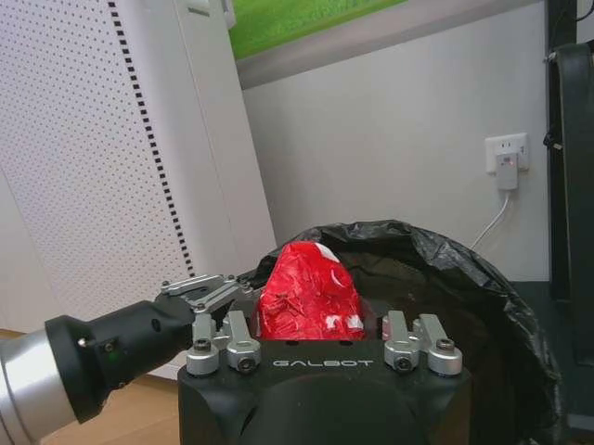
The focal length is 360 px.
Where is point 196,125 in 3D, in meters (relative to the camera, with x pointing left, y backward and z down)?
(0.181, -0.687, -0.188)

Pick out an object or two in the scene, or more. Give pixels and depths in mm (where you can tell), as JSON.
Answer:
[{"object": "open bin", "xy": [465, 278], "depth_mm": 273}, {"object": "wrapper", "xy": [311, 294]}]

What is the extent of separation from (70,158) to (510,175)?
0.96m

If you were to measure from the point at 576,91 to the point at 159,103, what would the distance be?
2.168ft

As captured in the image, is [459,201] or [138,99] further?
[459,201]

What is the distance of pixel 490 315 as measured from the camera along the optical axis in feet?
0.88

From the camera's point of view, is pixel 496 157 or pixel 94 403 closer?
pixel 94 403

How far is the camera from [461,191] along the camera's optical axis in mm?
911

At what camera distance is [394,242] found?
306 millimetres

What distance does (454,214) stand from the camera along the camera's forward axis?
0.94 m

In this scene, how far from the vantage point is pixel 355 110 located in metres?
0.97

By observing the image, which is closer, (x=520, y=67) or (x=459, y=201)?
(x=520, y=67)

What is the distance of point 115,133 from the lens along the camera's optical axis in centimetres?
66.0

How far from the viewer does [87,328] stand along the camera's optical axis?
0.23 m

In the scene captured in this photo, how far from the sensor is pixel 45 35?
2.154ft

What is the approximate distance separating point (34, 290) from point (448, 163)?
123.2cm

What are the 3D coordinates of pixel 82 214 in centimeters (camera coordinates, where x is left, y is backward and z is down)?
(46.3, -79.7, -2.2)

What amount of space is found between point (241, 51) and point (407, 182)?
0.61 m
